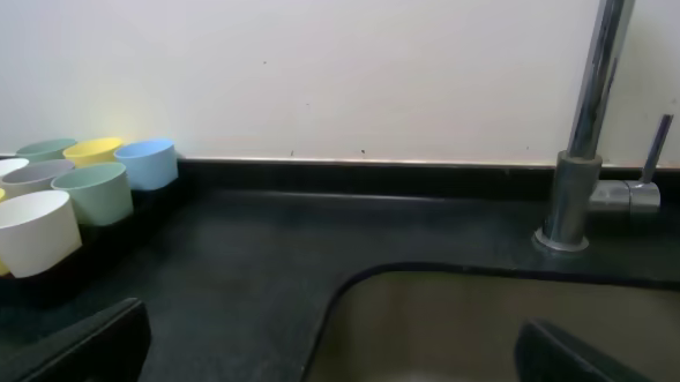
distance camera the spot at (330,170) 514 mm
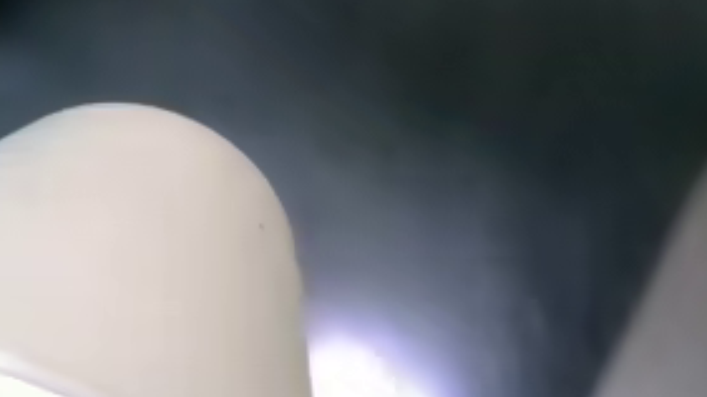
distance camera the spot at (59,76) 311 mm
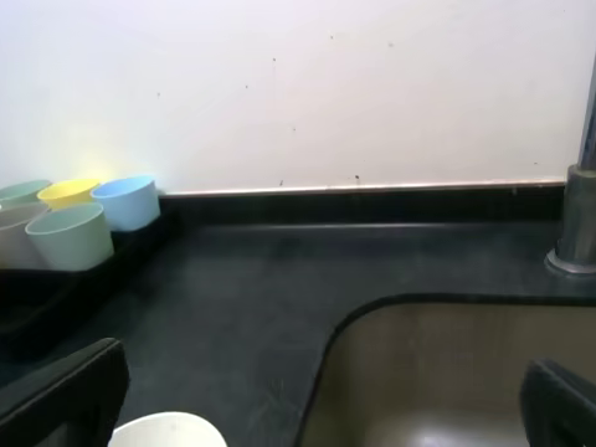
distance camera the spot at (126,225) 501 mm
